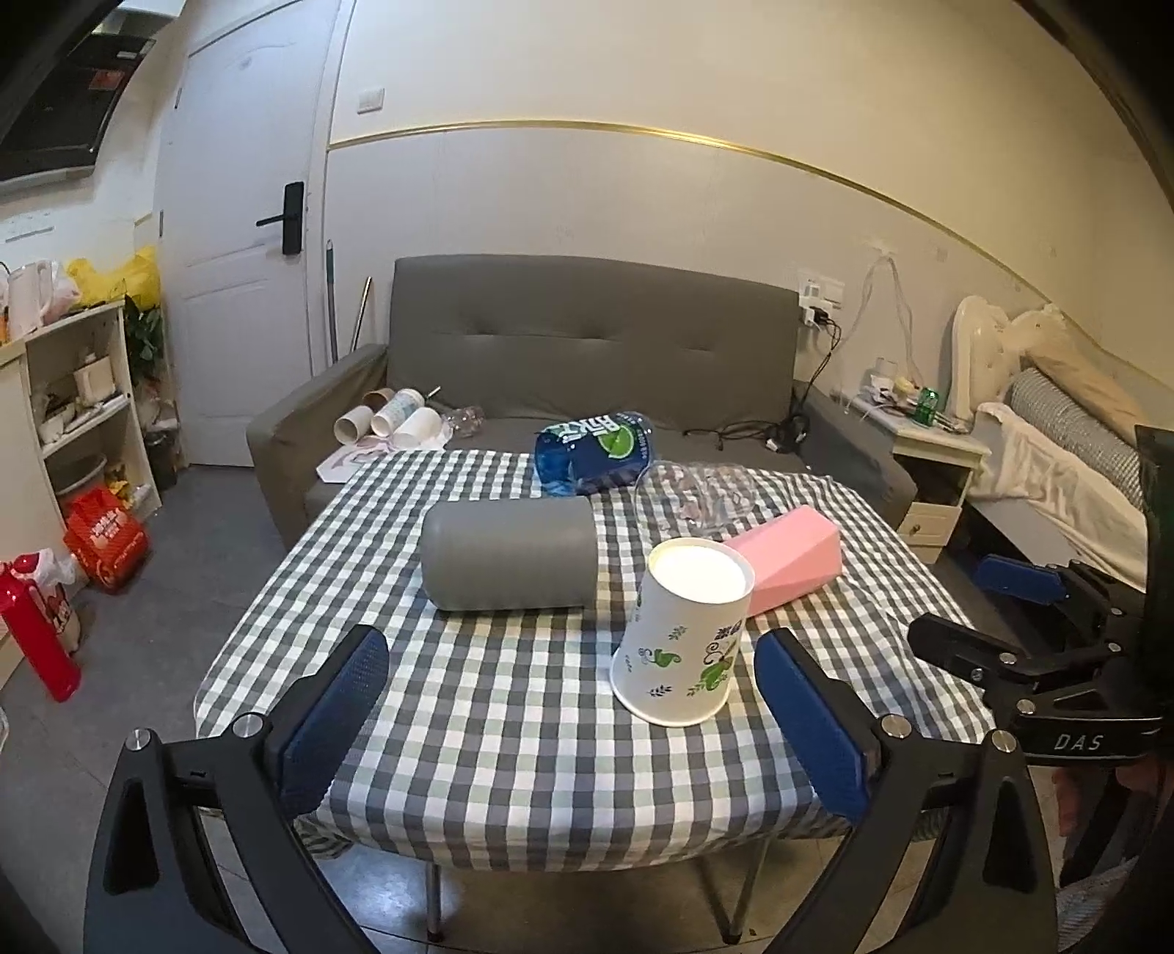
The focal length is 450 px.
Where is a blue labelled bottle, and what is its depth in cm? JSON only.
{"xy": [595, 452], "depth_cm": 39.1}
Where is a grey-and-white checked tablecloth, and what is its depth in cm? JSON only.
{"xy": [514, 734], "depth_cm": 20.2}
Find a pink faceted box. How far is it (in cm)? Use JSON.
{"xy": [789, 560], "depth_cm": 26.8}
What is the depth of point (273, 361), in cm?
126.6
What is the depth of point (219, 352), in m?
1.236
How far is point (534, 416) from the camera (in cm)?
118.5
